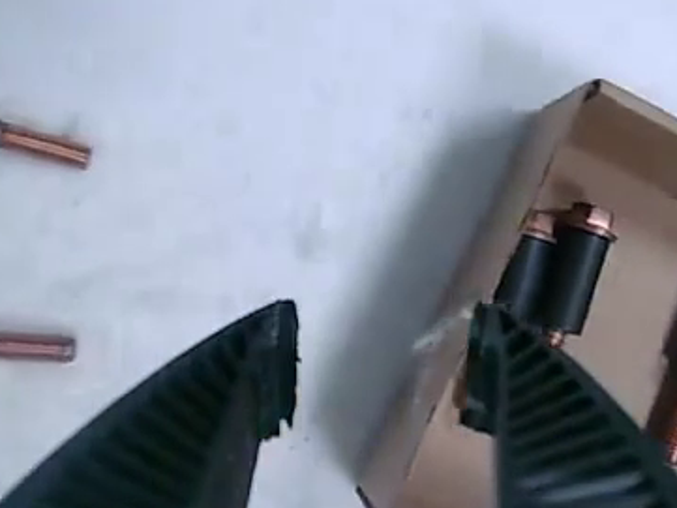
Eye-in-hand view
the spot at (x=578, y=175) depth (metres): 0.30
the spot at (x=302, y=463) camera range (metres): 0.29
the spot at (x=608, y=194) or the spot at (x=224, y=407) in front: spot at (x=224, y=407)
the spot at (x=310, y=490) z distance from camera (metres): 0.29
